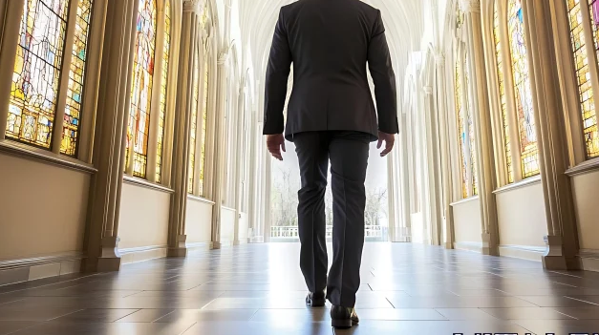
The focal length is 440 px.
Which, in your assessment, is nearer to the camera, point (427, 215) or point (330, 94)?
point (330, 94)

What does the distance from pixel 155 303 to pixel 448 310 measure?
1619mm

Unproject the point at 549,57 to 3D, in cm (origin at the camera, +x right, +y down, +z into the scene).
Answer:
(316, -138, 527)

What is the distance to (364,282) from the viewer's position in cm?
364

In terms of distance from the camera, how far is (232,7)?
44.1 ft

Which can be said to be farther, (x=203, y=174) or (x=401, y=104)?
(x=401, y=104)

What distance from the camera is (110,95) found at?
5289 millimetres

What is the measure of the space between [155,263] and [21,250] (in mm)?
2194

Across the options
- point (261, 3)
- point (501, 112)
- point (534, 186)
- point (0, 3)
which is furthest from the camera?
point (261, 3)

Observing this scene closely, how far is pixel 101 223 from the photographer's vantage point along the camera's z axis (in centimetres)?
503

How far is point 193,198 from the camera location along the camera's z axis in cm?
910

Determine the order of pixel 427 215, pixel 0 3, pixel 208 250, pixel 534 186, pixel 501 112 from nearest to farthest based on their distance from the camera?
pixel 0 3
pixel 534 186
pixel 501 112
pixel 208 250
pixel 427 215

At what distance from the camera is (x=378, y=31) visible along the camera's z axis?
2185 millimetres

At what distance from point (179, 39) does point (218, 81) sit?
2.94 meters

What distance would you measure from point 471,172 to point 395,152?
11.9m

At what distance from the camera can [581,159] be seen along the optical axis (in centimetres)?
490

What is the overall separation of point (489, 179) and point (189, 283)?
6164 mm

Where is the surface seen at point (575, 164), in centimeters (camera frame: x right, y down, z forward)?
(325, -3, 495)

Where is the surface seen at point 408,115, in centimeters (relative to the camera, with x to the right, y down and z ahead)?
(454, -219, 1787)

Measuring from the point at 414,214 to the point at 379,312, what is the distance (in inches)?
610

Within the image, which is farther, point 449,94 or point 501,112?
point 449,94

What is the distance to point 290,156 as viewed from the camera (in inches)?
1179

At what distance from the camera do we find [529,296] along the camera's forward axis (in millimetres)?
2702
